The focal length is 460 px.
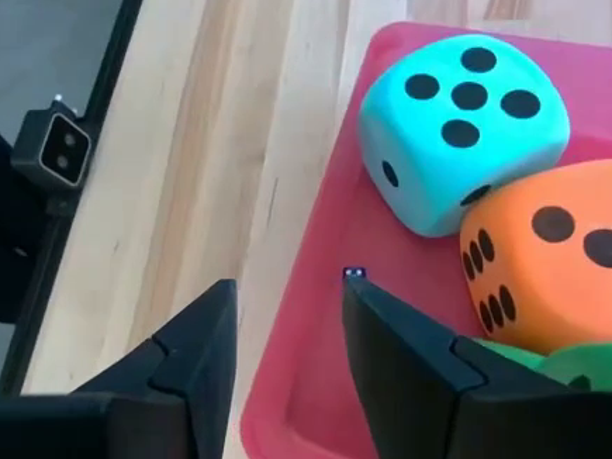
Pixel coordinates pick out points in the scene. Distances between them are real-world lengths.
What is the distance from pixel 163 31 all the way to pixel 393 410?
0.388m

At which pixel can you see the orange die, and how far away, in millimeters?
[580,249], 206 millimeters

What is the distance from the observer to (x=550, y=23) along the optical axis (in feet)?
1.113

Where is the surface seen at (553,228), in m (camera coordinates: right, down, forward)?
(0.106, 0.000, 0.210)

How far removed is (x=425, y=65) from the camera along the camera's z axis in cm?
24.3

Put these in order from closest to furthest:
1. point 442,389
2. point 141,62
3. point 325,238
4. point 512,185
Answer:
point 442,389
point 512,185
point 325,238
point 141,62

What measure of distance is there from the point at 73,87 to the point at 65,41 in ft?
0.732

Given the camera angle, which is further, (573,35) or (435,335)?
(573,35)

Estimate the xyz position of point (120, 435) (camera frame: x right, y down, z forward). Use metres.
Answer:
(-0.016, 0.017, 0.037)

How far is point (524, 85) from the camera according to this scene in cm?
23.4

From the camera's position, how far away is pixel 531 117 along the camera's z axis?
0.227 meters

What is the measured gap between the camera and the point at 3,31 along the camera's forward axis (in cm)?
161.5

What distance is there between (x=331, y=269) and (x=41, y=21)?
1.832 metres

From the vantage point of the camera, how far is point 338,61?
0.350 meters

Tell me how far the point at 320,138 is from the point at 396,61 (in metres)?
0.081

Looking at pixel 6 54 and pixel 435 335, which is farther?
pixel 6 54

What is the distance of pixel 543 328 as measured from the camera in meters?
0.203

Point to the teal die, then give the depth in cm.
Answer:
(462,109), 23.2 cm

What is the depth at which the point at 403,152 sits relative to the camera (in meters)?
0.239
